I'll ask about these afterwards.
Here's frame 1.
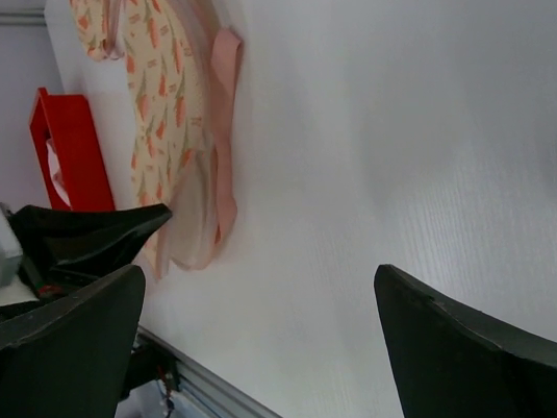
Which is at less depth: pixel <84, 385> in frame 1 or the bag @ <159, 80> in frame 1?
Pixel <84, 385> in frame 1
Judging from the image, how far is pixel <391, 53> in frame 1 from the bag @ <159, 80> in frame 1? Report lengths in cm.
25.1 cm
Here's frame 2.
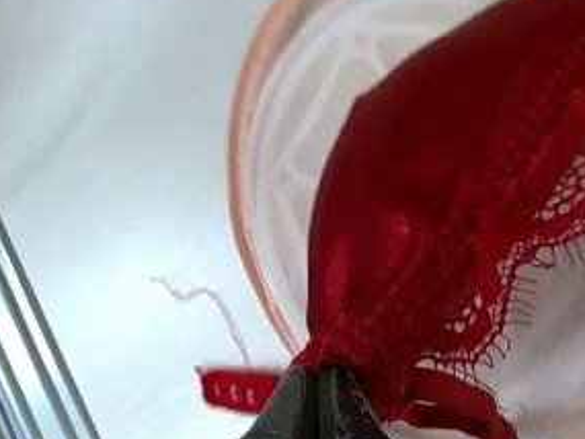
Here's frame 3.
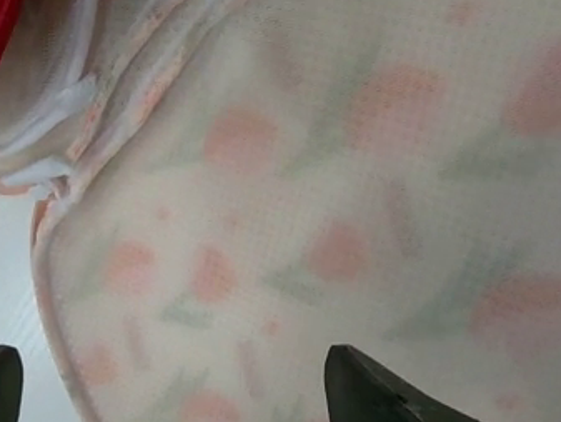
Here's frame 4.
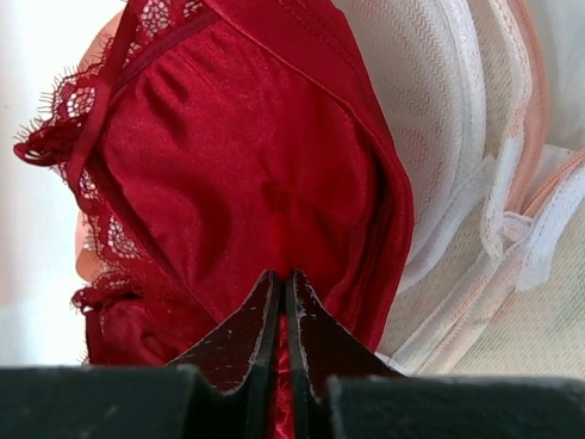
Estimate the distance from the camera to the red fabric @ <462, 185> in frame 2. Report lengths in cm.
15.4 cm
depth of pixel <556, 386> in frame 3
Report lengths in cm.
18.0 cm
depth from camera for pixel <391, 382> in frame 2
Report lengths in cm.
14.6 cm
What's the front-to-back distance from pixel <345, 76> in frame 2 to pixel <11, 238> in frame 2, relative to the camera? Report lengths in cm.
16.8 cm
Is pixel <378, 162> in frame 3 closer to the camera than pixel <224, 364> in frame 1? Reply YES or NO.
YES
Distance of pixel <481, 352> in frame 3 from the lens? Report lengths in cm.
18.8 cm
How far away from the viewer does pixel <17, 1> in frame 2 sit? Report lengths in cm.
44.1 cm
